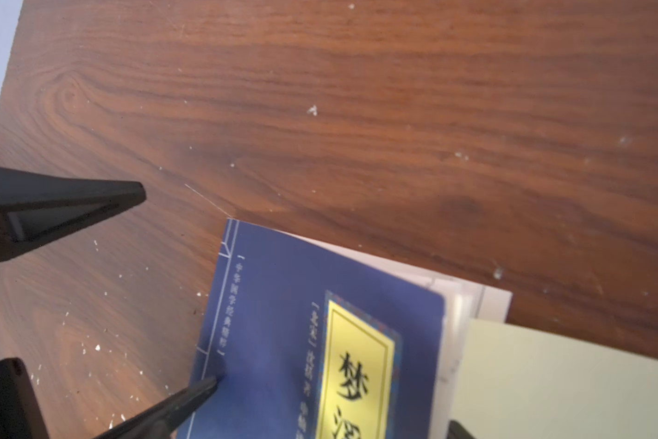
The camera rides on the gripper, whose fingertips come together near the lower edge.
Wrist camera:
**Verify: TCP axis passes within 4.6cm of the note located at column 564, row 407. Reply YES or NO.**
NO.

**How far away does the note located at column 564, row 407 sit from the point where this was shot in cm?**
Approx. 9.8cm.

